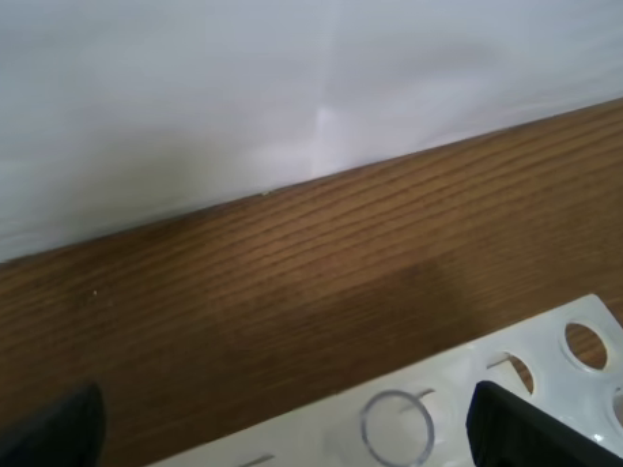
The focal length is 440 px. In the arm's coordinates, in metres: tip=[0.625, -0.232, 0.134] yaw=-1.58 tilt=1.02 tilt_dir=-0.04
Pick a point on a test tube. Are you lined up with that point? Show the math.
Test tube: at (397, 425)
Spot straight below the gripper: (284, 439)
Gap right in the picture: about 0.035 m
Gap up in the picture: about 0.005 m
Picture right, in the arm's axes = (cos(yaw), sin(yaw)) = (cos(-1.58), sin(-1.58)) = (-0.009, -1.000)
Picture up, in the arm's axes = (-sin(yaw), cos(yaw)) = (1.000, -0.009)
Move = gap right * picture right + gap up * picture up = 0.035 * (-0.009, -1.000) + 0.005 * (1.000, -0.009) = (0.005, -0.035) m
New position = tip + move = (0.625, -0.232) + (0.005, -0.035) = (0.630, -0.267) m
Distance to move = sqrt(0.005^2 + (-0.035)^2) = 0.035 m
Lined up (within 0.02 m)? 0.035 >= 0.02, so no
